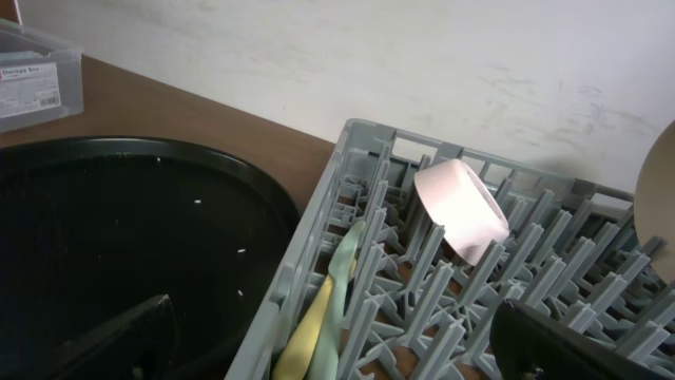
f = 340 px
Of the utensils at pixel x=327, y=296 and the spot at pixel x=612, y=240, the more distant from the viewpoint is the spot at pixel x=612, y=240.
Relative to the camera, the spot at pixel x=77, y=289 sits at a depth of 268mm.
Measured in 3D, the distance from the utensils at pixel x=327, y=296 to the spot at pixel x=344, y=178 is 240mm.
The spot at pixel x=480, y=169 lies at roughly 492mm from the camera.
